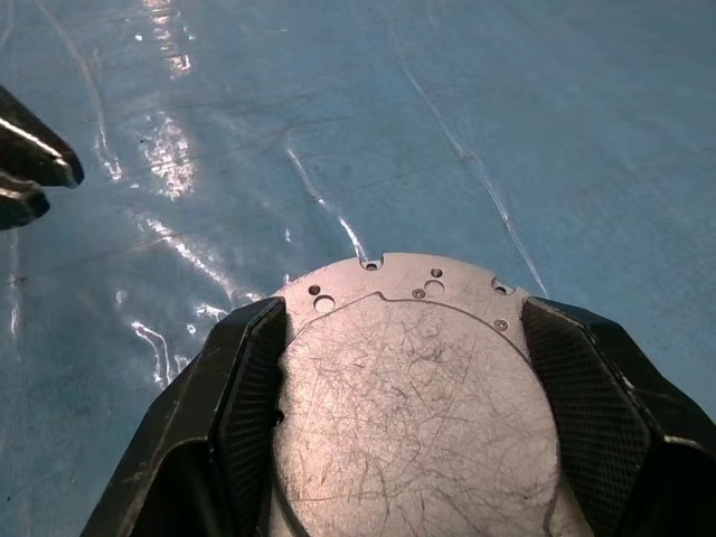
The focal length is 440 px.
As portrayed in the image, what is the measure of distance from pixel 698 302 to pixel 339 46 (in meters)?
0.183

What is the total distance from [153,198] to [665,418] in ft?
0.515

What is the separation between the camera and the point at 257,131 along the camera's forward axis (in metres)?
0.178

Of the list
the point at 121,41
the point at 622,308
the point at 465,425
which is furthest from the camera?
the point at 121,41

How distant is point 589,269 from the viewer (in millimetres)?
150

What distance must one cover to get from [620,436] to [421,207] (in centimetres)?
10.9

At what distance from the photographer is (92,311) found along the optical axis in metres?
0.133

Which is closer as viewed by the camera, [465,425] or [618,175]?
[465,425]

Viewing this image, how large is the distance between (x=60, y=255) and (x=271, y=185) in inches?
2.89

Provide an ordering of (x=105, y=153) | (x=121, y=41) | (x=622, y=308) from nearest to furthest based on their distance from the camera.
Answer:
1. (x=622, y=308)
2. (x=105, y=153)
3. (x=121, y=41)

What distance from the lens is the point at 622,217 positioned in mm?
164

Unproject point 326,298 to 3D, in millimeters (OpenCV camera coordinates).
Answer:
(-6, 6, 102)

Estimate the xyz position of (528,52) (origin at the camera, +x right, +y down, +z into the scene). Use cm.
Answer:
(8.8, -11.2, 21.9)

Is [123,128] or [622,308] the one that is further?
[123,128]

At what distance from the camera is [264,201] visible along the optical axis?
0.522 ft

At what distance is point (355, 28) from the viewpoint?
222 mm

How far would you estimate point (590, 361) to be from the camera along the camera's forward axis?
2.90 inches

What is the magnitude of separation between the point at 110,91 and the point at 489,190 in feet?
0.537

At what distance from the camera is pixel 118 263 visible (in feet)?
0.467

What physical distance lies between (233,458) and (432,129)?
0.157 meters

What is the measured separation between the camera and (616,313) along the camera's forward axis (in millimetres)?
142

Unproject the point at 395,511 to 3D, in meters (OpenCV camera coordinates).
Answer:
(0.007, 0.039, 0.072)

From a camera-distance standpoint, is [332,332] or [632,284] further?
[632,284]
